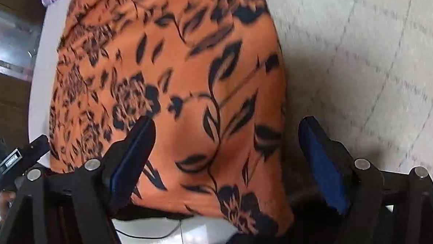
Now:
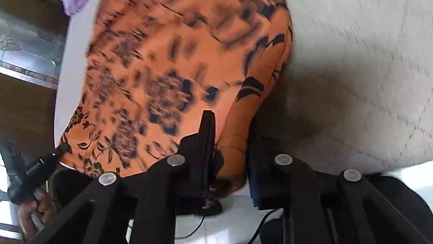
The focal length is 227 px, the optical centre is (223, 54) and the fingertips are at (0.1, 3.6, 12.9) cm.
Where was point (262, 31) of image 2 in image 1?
[233, 35]
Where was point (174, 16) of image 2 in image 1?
[143, 12]
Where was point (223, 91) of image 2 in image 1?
[186, 102]
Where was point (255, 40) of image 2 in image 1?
[223, 45]
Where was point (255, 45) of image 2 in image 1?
[223, 51]
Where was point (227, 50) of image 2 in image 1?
[193, 55]
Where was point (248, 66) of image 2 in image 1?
[215, 75]
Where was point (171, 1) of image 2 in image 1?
out of view
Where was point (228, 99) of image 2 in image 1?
[190, 112]
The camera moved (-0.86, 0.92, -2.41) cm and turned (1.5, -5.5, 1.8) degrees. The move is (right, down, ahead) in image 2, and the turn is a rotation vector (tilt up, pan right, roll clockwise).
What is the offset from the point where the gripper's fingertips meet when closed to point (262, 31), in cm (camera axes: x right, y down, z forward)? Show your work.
In image 1: (233, 35)
Lens distortion: small
Without the rotation = (233, 35) rotated by (-1.5, 5.5, -1.8) degrees = (254, 40)
Parallax in y = 40 - 31 = 9 px, too small to triangulate
Estimated depth: about 18.7 cm
Right of the camera = (x - centre x) * depth / focal length = (262 - 223) * 18.7 / 227 = 3.2 cm
Down from the camera = (y - centre y) * depth / focal length = (31 - 54) * 18.7 / 227 = -1.9 cm
From the fingertips = (right, down, depth) - fingertips = (3.2, -1.9, 18.7) - (0.1, 3.6, 12.9) = (3.1, -5.5, 5.8) cm
Between the fingers? no
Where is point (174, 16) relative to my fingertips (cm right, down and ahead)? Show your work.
In image 1: (143, 12)
Lens distortion: small
Without the rotation = (143, 12) rotated by (-1.5, 5.5, -1.8) degrees = (166, 21)
Parallax in x = 166 - 174 = -8 px, too small to triangulate
Estimated depth: about 28.9 cm
Right of the camera: about -6.4 cm
Down from the camera: about -4.9 cm
From the fingertips = (right, down, depth) - fingertips = (-6.4, -4.9, 28.9) - (0.1, 3.6, 12.9) = (-6.5, -8.5, 16.0) cm
Between the fingers? no
